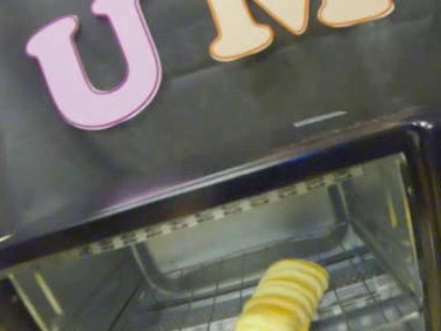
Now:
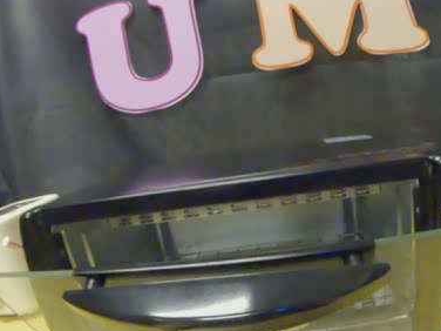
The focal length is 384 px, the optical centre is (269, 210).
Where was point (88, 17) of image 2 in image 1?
[36, 37]
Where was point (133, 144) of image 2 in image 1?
[106, 163]
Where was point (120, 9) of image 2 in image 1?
[66, 25]
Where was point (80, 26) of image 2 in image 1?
[30, 48]
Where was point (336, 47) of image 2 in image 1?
[296, 26]
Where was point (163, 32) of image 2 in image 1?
[114, 40]
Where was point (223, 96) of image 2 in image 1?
[188, 96]
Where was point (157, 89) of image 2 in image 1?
[119, 100]
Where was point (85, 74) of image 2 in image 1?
[43, 97]
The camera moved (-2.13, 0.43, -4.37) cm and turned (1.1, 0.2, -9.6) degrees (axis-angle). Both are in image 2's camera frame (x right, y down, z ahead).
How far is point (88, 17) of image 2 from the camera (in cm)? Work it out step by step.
Match in image 1: (36, 37)
Lens distortion: too large to triangulate
Depth: about 67.9 cm
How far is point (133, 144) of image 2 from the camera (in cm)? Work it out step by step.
Match in image 1: (106, 163)
Lens distortion: too large to triangulate
Depth: about 75.2 cm
